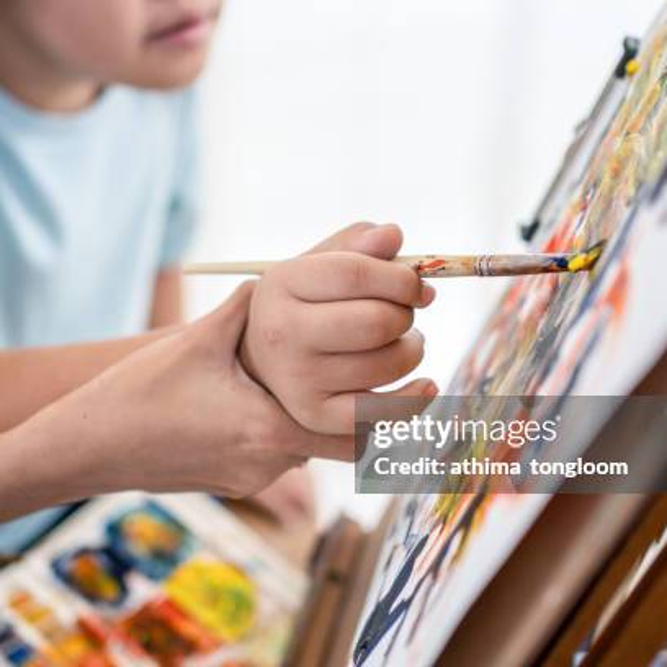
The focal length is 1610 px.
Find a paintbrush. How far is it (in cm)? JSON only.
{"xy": [447, 265], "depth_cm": 71.3}
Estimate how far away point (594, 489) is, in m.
0.619
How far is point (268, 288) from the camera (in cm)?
73.3
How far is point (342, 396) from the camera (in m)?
0.730
